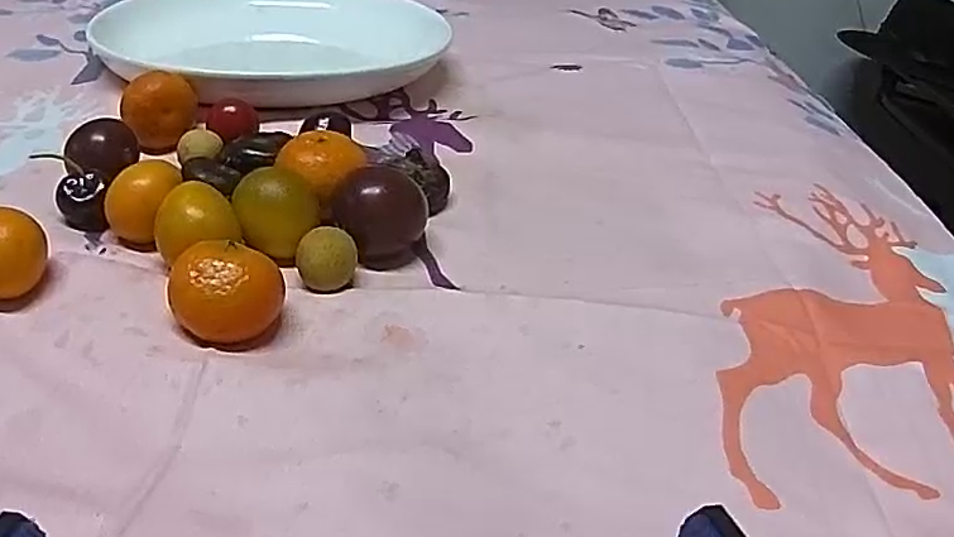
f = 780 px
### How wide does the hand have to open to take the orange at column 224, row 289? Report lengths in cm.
My estimate is 4.3 centimeters.

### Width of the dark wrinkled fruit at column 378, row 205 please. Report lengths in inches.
Probably around 1.4 inches.

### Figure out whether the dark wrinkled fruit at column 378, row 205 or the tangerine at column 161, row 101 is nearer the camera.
The dark wrinkled fruit, it seems.

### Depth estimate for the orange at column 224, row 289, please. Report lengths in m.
The depth is 0.276 meters.

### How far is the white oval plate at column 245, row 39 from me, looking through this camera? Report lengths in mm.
Maybe 572 millimeters.

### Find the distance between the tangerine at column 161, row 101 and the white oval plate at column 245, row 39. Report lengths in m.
~0.190 meters

